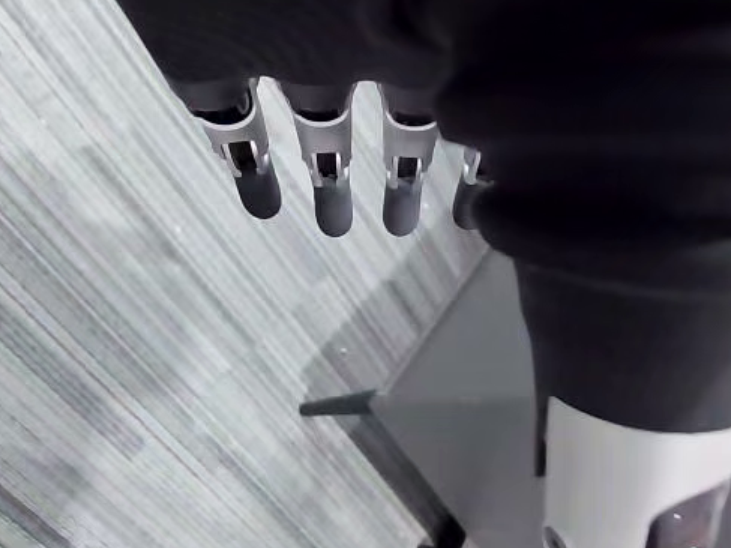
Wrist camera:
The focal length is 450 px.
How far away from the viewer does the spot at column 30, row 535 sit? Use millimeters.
509

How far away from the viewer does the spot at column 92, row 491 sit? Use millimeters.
549

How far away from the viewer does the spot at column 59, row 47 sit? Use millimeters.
608

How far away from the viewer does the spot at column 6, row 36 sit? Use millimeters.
577

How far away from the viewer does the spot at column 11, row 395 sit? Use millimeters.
525

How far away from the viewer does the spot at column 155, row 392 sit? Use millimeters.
608

